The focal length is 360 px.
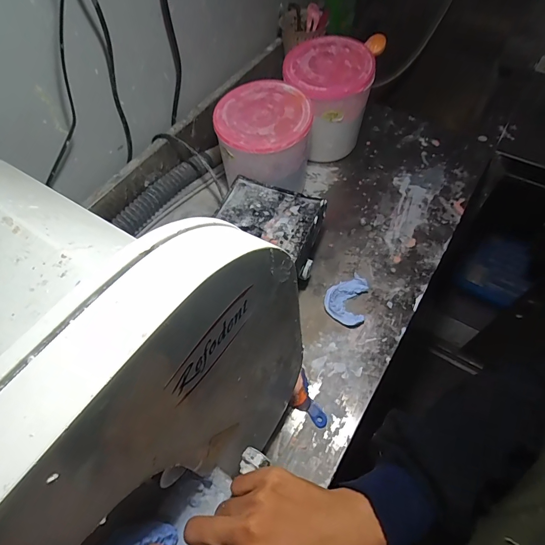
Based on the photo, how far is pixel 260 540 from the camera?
0.229 m

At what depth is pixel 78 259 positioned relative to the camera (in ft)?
0.732

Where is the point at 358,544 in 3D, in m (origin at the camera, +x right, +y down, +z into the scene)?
(0.058, 0.184, 0.243)

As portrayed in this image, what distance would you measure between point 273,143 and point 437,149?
38.8 cm

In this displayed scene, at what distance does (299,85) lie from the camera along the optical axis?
2.004ft

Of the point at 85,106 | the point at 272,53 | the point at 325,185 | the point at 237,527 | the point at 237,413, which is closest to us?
the point at 237,527

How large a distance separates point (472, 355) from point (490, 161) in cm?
82.8

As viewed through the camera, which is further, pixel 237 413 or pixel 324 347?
pixel 324 347

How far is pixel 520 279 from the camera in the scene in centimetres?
118.1

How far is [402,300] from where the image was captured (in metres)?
0.568

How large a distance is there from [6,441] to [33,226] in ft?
0.526

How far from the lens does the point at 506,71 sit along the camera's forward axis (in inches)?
35.36

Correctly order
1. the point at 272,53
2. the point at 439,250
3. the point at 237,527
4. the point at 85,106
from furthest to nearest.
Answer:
the point at 272,53 → the point at 439,250 → the point at 85,106 → the point at 237,527

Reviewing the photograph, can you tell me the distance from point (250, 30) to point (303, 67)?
244mm

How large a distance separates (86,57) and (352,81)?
0.406 metres

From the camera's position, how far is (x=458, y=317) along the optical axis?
1.345 metres

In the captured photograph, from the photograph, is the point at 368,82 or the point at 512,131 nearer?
the point at 368,82

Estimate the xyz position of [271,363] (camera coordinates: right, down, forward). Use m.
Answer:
(-0.001, 0.080, 0.315)

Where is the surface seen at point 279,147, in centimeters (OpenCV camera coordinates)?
(1.1, -18.9, 54.5)

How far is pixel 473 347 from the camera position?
1.256 m

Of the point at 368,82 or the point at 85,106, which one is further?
the point at 368,82

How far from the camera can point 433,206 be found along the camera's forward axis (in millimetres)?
661

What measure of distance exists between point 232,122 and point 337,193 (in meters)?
0.245
